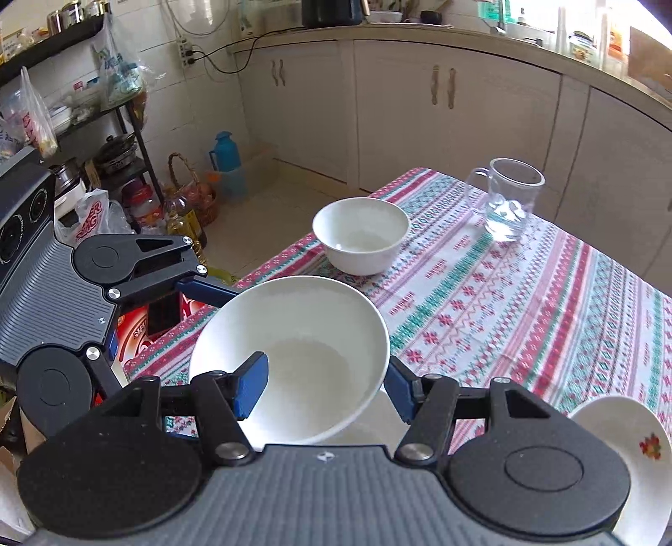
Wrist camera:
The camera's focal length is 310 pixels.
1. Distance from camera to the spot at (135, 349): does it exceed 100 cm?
nope
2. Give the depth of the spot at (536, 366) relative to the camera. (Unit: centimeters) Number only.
25.3
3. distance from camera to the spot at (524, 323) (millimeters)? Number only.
291
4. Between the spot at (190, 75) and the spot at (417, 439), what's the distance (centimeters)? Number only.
177.4
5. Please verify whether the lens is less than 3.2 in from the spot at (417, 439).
yep
